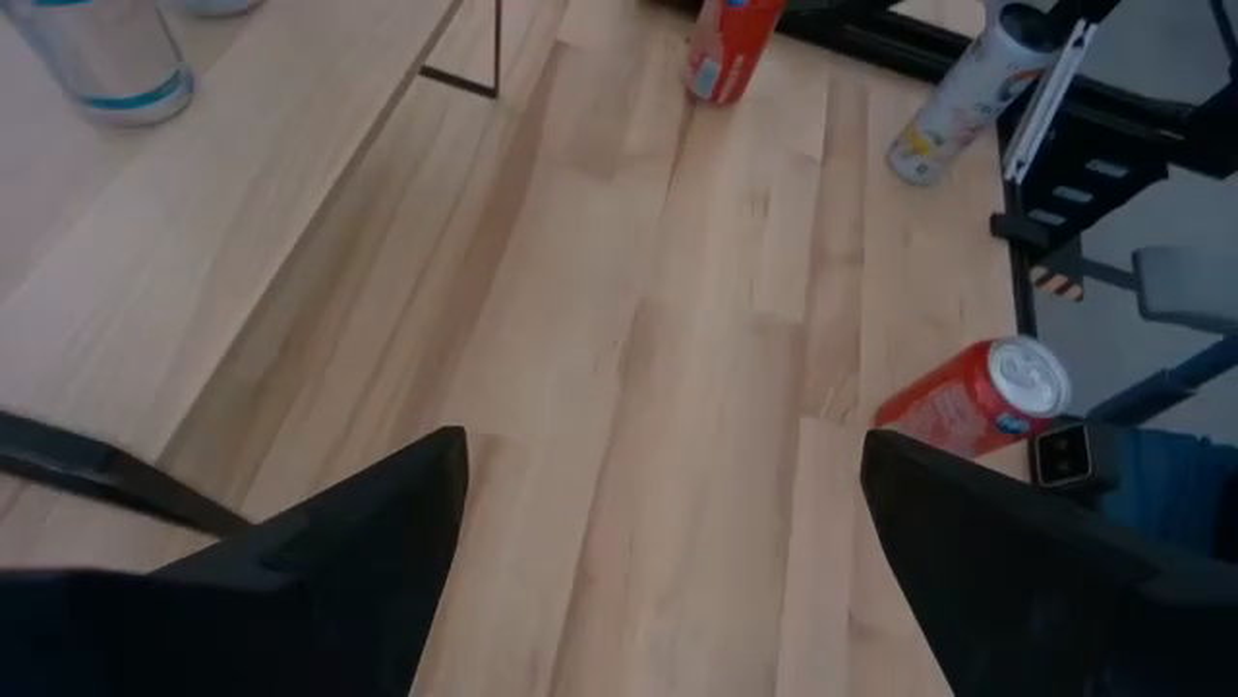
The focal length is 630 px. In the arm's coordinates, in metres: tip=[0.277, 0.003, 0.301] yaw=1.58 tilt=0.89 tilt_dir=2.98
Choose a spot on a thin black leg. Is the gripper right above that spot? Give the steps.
Thin black leg: pixel (49, 455)
Spot straight below the gripper: (542, 643)
Offset right in the image ≈ -0.180 m
Offset up in the image ≈ 0.037 m
Image right, in the arm's axes = (cos(yaw), sin(yaw)) = (cos(1.58), sin(1.58)) = (-0.009, 1.000)
Image up, in the arm's axes = (-sin(yaw), cos(yaw)) = (-1.000, -0.009)
Move = offset right * image right + offset up * image up = -0.180 * (-0.009, 1.000) + 0.037 * (-1.000, -0.009) = (-0.035, -0.180) m
New position = tip + move = (0.277, 0.003) + (-0.035, -0.180) = (0.242, -0.177) m
Length of the move = sqrt((-0.035)^2 + (-0.180)^2) = 0.183 m
Lined up (within 0.02 m)? 0.183 >= 0.02, so no
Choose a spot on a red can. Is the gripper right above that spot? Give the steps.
Red can: pixel (991, 397)
Spot straight below the gripper: (542, 643)
Offset right in the image ≈ 0.251 m
Offset up in the image ≈ 0.126 m
Image right, in the arm's axes = (cos(yaw), sin(yaw)) = (cos(1.58), sin(1.58)) = (-0.009, 1.000)
Image up, in the arm's axes = (-sin(yaw), cos(yaw)) = (-1.000, -0.009)
Move = offset right * image right + offset up * image up = 0.251 * (-0.009, 1.000) + 0.126 * (-1.000, -0.009) = (-0.128, 0.250) m
New position = tip + move = (0.277, 0.003) + (-0.128, 0.250) = (0.149, 0.253) m
Length of the move = sqrt((-0.128)^2 + 0.250^2) = 0.281 m
Lined up (within 0.02 m)? 0.281 >= 0.02, so no
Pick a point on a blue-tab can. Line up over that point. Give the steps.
Blue-tab can: pixel (101, 39)
Spot straight below the gripper: (542, 643)
Offset right in the image ≈ -0.213 m
Offset up in the image ≈ 0.207 m
Image right, in the arm's axes = (cos(yaw), sin(yaw)) = (cos(1.58), sin(1.58)) = (-0.009, 1.000)
Image up, in the arm's axes = (-sin(yaw), cos(yaw)) = (-1.000, -0.009)
Move = offset right * image right + offset up * image up = -0.213 * (-0.009, 1.000) + 0.207 * (-1.000, -0.009) = (-0.205, -0.215) m
New position = tip + move = (0.277, 0.003) + (-0.205, -0.215) = (0.072, -0.212) m
Length of the move = sqrt((-0.205)^2 + (-0.215)^2) = 0.297 m
Lined up before the move (within 0.02 m)? 0.297 >= 0.02, so no
